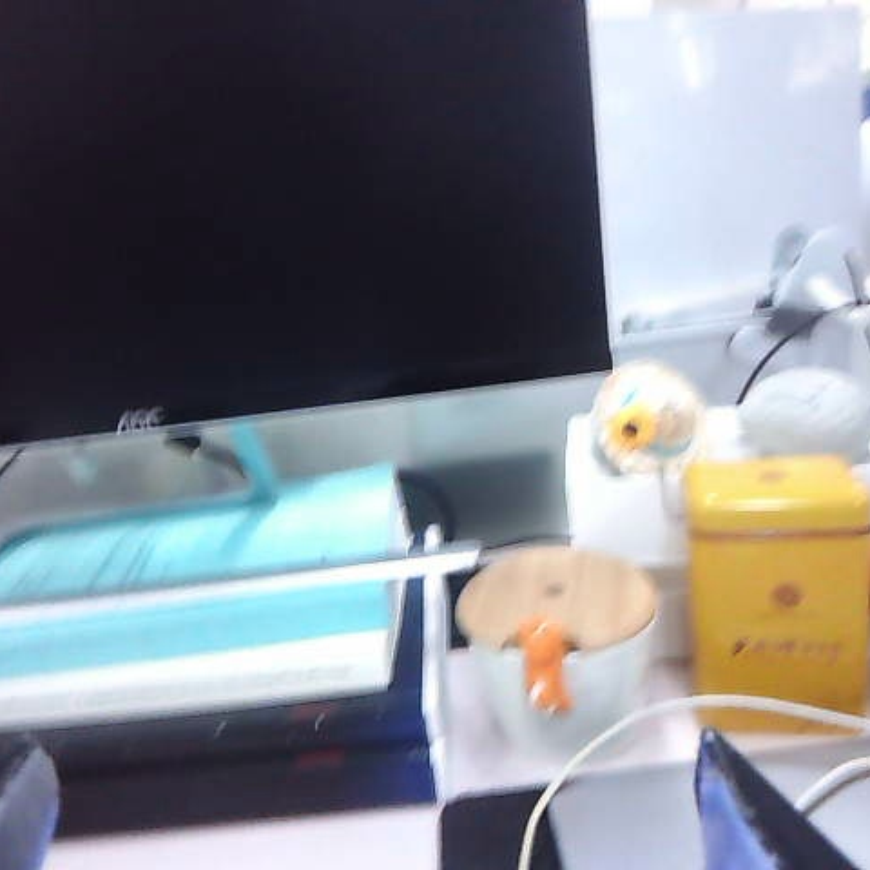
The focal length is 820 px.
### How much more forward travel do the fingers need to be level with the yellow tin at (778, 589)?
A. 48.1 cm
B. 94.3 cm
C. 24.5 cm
C

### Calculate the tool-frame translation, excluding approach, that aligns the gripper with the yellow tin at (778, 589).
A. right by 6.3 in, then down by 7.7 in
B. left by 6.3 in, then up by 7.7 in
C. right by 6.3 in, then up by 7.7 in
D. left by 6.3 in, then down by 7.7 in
A

